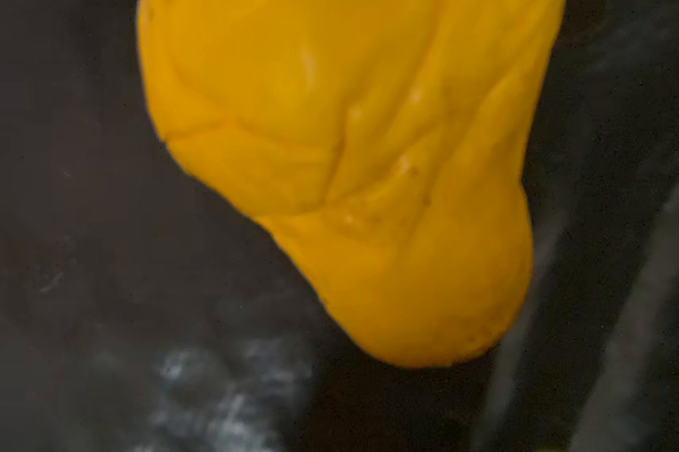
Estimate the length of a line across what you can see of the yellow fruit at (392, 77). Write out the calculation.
Actual size ≈ 4.9 cm
Edges: (139, 45), (537, 96)
Size in pixels = √((537 − 139)² + (96 − 45)²) = 401 px
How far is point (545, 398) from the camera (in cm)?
9.9
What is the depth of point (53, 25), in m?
0.133
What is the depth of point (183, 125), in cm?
6.9
